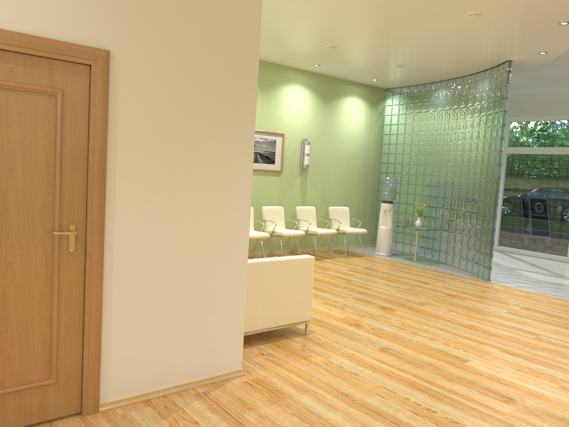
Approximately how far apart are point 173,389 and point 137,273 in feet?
2.76

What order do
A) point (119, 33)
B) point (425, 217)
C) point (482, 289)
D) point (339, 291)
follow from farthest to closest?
point (425, 217) > point (482, 289) > point (339, 291) > point (119, 33)

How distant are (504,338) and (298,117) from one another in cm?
544

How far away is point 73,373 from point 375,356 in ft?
7.83

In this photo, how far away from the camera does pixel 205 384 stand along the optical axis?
11.2 ft

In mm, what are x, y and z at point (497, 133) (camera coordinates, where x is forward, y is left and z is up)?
(7583, -3279, 1227)

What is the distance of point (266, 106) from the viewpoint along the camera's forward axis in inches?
335

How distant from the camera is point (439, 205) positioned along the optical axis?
9157 millimetres

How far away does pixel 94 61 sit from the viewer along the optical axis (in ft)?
8.94

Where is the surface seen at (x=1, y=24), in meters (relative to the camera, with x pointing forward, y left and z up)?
(2.45, 1.41, 0.94)

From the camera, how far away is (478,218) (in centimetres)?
809

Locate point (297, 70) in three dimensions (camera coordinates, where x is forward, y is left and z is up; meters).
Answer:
(8.84, -0.23, 2.57)

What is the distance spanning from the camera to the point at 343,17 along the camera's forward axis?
19.1 feet

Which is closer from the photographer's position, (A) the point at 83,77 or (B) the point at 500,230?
(A) the point at 83,77

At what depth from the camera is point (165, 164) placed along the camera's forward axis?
3069 mm

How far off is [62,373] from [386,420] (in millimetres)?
1960

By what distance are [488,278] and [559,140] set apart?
14.4ft

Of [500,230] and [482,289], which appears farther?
[500,230]

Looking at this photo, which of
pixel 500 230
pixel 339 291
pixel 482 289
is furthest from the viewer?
pixel 500 230

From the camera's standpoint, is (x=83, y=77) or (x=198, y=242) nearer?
(x=83, y=77)

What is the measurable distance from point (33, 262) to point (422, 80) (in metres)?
8.12

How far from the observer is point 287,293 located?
4.37 metres

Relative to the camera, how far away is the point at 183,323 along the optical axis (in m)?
3.26
